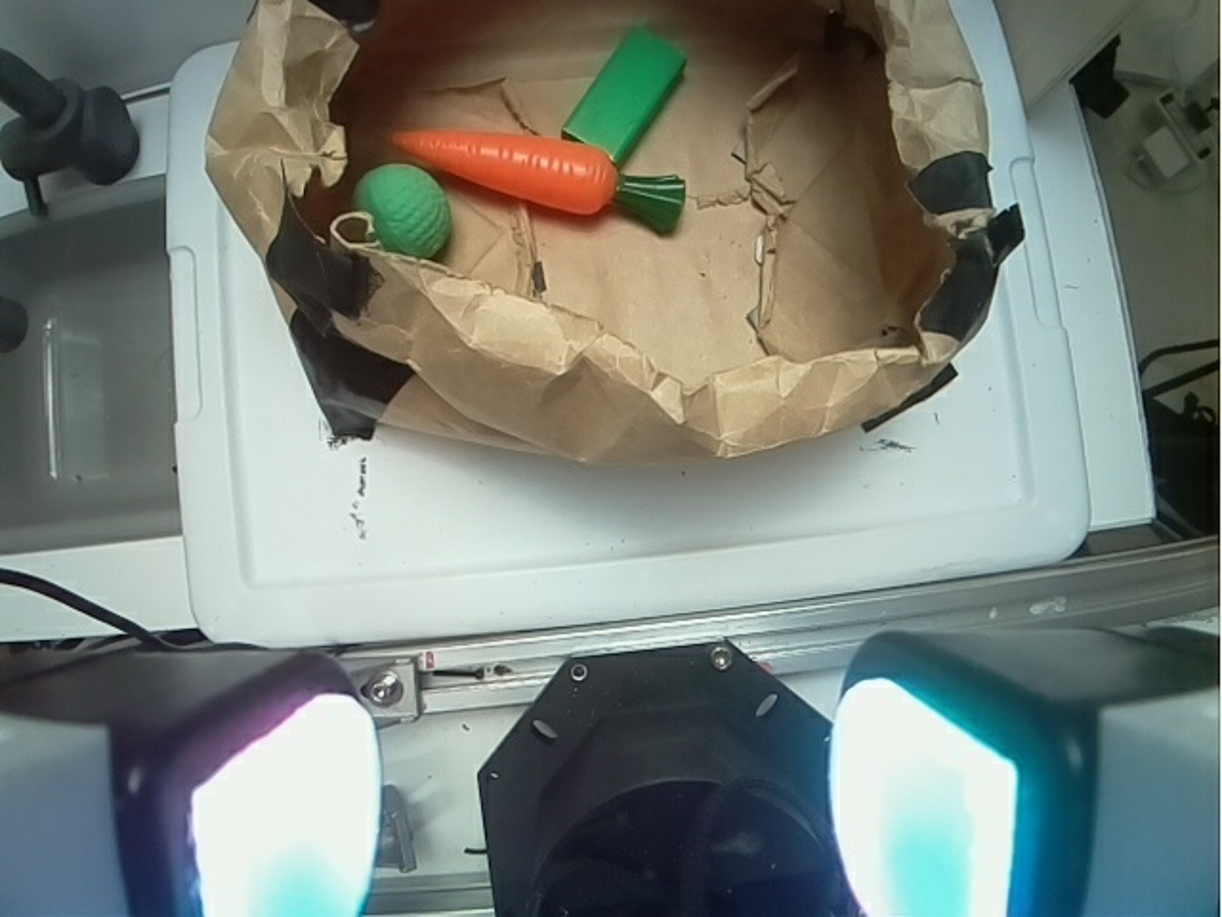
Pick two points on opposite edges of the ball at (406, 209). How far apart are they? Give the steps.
Real size ≈ 3.9 cm
Edge pixels: (353, 196), (451, 221)
Size in the image = √((451 - 353)² + (221 - 196)²) = 101 px
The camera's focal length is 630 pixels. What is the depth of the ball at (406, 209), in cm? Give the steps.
Distance from the camera = focal length × real size / size in the image = 630 × 3.9 / 101 = 24.3 cm
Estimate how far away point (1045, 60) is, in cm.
25.7
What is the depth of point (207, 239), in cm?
28.9
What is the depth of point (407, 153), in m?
0.263
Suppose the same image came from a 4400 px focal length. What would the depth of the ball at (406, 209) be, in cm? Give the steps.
Distance from the camera = focal length × real size / size in the image = 4400 × 3.9 / 101 = 169.9 cm
